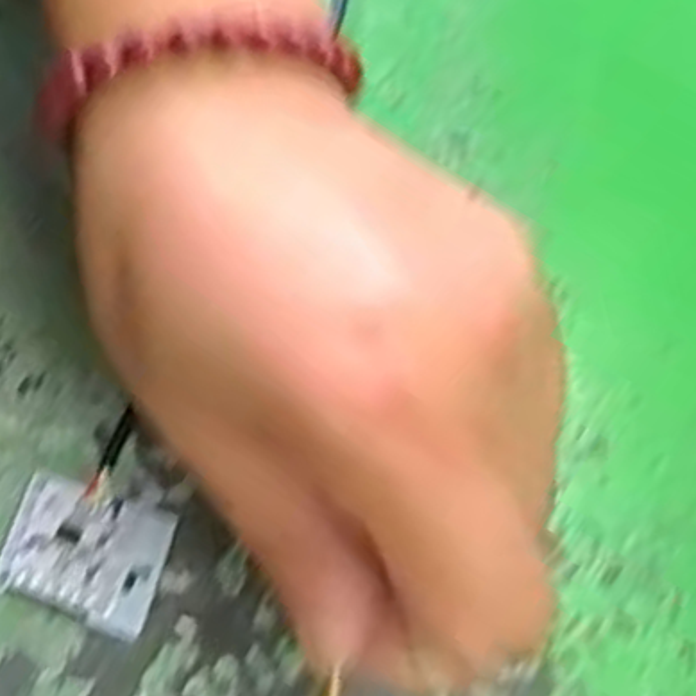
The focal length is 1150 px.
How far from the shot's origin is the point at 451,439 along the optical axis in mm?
177

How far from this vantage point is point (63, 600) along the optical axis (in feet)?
0.778

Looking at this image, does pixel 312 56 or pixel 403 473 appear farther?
pixel 312 56

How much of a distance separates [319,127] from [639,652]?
0.129 meters

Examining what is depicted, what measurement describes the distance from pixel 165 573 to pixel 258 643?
23 millimetres

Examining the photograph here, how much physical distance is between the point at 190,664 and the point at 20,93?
138 mm

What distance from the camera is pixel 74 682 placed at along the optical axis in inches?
9.31

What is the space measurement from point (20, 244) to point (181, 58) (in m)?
0.081

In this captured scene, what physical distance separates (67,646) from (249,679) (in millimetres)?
37

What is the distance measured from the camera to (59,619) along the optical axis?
23.8cm

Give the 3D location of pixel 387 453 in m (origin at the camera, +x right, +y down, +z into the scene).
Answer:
(0.005, 0.015, 0.176)

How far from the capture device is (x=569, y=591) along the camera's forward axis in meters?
0.257

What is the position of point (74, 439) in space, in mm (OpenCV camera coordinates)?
(-59, 19, 248)

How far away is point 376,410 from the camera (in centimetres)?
17.6

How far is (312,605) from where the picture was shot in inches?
7.97

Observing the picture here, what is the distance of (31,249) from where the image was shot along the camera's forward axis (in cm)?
25.9

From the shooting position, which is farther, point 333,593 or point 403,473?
point 333,593

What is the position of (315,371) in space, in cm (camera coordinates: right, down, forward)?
(-0.5, 0.3, 17.8)

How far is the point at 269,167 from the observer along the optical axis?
0.196 metres

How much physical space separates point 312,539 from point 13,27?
15.9 cm

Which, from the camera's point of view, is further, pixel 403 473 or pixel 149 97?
pixel 149 97
